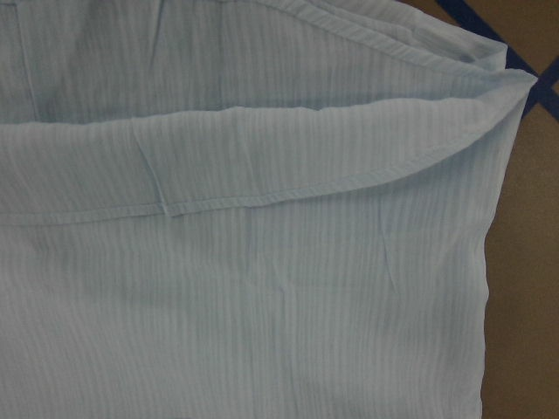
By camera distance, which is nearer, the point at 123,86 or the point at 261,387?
the point at 123,86

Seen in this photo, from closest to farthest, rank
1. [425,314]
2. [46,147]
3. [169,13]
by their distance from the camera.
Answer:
1. [169,13]
2. [46,147]
3. [425,314]

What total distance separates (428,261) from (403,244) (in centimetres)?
1.8

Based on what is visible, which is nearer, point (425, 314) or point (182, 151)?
point (182, 151)

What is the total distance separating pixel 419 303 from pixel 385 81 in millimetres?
137

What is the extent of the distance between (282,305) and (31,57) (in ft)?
0.672

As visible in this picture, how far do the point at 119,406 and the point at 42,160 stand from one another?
169mm

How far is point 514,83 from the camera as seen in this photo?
0.221 m

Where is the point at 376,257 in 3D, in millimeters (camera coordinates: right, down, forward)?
(59, 31, 250)

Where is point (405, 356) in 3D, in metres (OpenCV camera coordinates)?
(0.082, 0.097, 0.265)

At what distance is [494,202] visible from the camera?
23.1 centimetres

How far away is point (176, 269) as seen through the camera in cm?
25.6

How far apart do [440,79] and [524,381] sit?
22.0 centimetres

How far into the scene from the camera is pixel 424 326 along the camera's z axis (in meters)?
0.259

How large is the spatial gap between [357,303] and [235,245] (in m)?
0.086

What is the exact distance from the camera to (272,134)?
230 mm

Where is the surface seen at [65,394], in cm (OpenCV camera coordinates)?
(-14.4, 12.5, 27.1)

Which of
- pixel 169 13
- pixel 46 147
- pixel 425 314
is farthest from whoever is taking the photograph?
pixel 425 314

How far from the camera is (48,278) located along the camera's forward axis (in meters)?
0.256

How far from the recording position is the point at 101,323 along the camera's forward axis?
0.264 metres

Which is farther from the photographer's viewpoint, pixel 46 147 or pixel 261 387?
pixel 261 387

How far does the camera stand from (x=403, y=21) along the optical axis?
0.718ft

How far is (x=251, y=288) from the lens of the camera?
0.259 metres
